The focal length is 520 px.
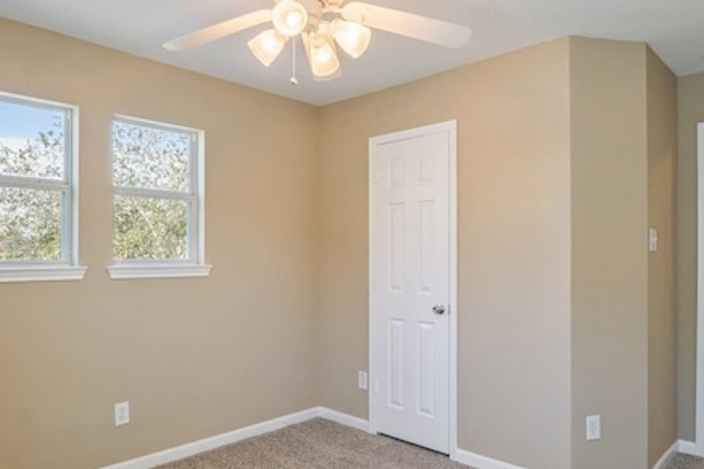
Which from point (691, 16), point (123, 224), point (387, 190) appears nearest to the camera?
point (691, 16)

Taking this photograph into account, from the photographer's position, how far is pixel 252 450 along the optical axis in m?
3.36

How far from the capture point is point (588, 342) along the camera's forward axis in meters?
2.80

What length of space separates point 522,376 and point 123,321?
2350mm

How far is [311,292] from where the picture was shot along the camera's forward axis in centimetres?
413

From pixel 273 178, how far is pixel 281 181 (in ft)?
0.26

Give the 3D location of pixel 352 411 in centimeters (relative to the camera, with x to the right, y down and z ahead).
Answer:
(0, 135, 387)

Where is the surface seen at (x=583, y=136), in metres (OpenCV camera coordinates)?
(1.25, -0.52, 2.86)

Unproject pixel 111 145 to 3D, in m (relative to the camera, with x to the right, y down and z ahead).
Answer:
(-1.39, -0.50, 3.06)

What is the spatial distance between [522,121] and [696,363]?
1.93 metres

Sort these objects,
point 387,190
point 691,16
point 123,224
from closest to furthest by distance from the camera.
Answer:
point 691,16, point 123,224, point 387,190

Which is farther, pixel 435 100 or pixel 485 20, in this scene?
pixel 435 100

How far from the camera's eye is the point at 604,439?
9.11ft

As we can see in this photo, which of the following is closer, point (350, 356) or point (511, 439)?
point (511, 439)

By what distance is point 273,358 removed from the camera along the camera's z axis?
12.5 feet

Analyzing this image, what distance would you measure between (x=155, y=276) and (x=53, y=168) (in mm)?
807

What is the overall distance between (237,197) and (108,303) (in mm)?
1114

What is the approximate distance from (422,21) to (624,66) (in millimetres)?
1665

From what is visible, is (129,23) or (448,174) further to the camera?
(448,174)

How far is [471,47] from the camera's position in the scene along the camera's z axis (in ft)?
9.92

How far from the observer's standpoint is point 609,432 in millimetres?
2784

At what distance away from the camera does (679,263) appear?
11.0 feet

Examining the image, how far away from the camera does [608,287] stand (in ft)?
9.30
